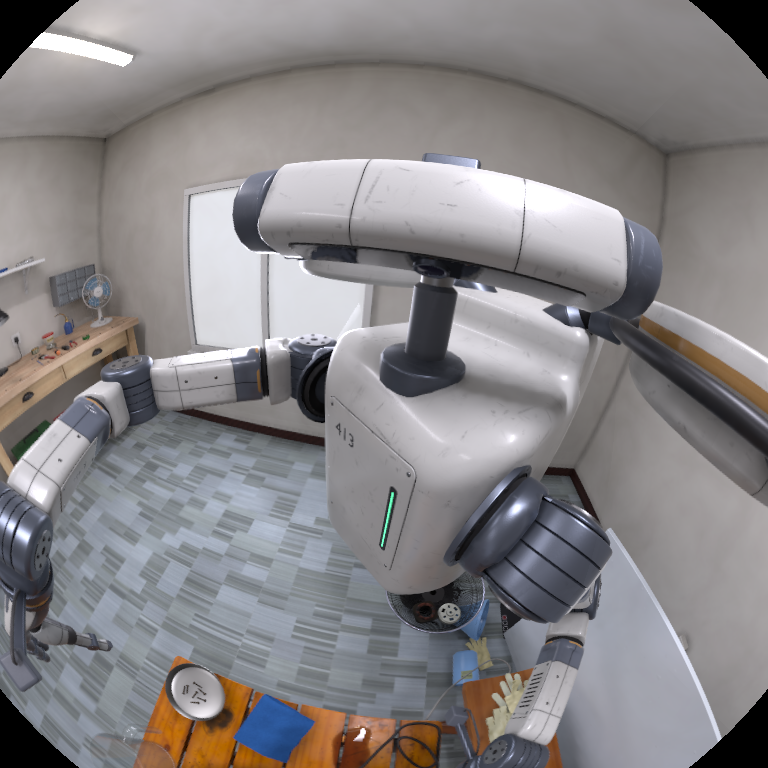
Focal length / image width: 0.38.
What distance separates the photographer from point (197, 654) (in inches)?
27.39

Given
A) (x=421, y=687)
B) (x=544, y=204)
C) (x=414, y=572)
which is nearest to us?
(x=544, y=204)

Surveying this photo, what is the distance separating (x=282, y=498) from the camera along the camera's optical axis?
1.61m

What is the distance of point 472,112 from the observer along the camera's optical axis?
3.310 ft

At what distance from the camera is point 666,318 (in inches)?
6.05

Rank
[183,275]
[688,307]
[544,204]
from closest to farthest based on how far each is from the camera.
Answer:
[544,204], [688,307], [183,275]

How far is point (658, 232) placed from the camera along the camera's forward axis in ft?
3.56

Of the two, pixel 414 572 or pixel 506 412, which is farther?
pixel 414 572

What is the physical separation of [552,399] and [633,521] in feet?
5.83

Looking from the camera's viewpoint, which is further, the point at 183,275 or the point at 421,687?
the point at 183,275

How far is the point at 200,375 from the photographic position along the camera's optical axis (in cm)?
32.0

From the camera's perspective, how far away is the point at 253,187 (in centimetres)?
16.4

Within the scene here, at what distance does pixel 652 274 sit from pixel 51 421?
10.075ft

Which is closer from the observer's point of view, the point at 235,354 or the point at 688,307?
the point at 235,354

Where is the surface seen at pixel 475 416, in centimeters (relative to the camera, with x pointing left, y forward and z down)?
(-6.8, 21.2, 2.4)

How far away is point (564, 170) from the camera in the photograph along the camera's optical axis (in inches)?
42.29

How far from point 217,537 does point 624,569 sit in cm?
172.7

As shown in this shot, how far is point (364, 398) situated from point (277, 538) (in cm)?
146.9

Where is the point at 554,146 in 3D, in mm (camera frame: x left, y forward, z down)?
(-903, 1018, -1258)

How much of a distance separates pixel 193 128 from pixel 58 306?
1.59 metres

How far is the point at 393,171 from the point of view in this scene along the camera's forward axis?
150mm

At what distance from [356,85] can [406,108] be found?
1.038 feet

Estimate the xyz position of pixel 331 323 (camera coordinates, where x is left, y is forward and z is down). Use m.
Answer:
(0.299, 1.645, -0.345)
